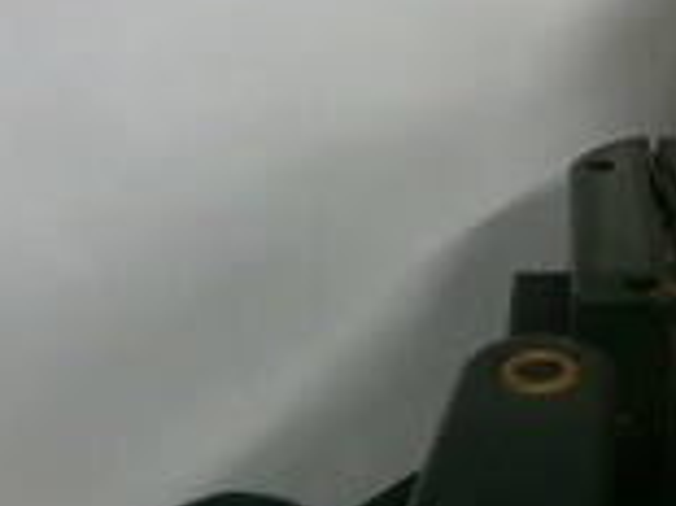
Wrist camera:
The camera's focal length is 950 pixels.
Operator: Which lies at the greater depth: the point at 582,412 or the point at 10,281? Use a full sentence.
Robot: For the point at 582,412 versus the point at 10,281, the deeper object is the point at 10,281.
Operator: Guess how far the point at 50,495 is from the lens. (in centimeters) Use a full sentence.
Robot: The range from the camera to the point at 50,495 is 10.7 cm.
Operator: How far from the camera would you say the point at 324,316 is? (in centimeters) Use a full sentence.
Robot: The image puts the point at 324,316 at a depth of 11.0 cm.
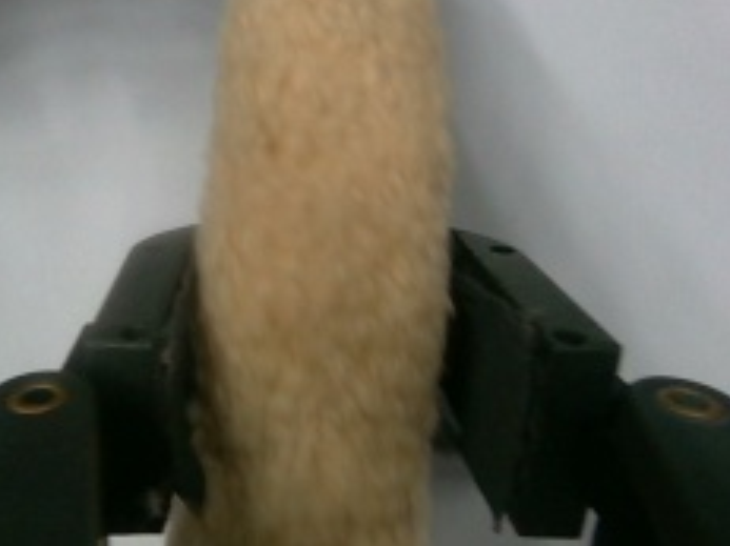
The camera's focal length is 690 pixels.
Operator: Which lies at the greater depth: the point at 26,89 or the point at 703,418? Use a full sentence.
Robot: For the point at 26,89 versus the point at 703,418, the deeper object is the point at 26,89.
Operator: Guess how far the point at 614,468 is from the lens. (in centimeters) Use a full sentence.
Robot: The range from the camera to the point at 614,468 is 7.4 cm.
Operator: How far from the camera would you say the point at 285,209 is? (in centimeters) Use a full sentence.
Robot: The image puts the point at 285,209 at a depth of 8.4 cm.
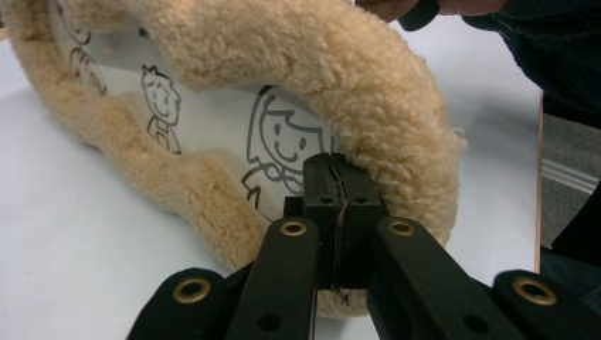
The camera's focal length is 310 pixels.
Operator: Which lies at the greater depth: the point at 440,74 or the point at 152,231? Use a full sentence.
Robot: For the point at 440,74 versus the point at 152,231, the deeper object is the point at 440,74.
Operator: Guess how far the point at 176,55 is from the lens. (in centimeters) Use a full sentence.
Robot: The range from the camera to the point at 176,55 is 10.8 cm.
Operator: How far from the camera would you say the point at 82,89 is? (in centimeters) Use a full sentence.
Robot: The image puts the point at 82,89 at a depth of 21.8 cm.
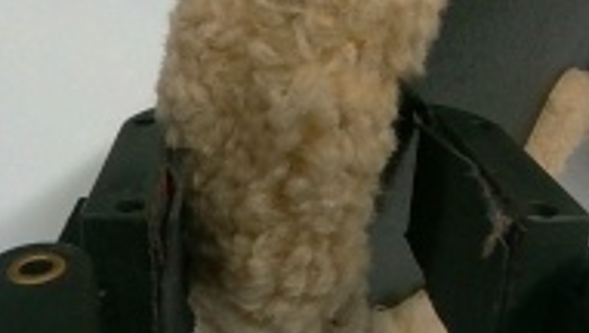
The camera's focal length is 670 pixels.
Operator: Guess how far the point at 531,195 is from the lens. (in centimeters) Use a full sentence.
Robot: The range from the camera to the point at 531,195 is 8.0 cm.
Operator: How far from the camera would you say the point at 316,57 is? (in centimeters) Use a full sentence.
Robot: The image puts the point at 316,57 at a depth of 8.4 cm.
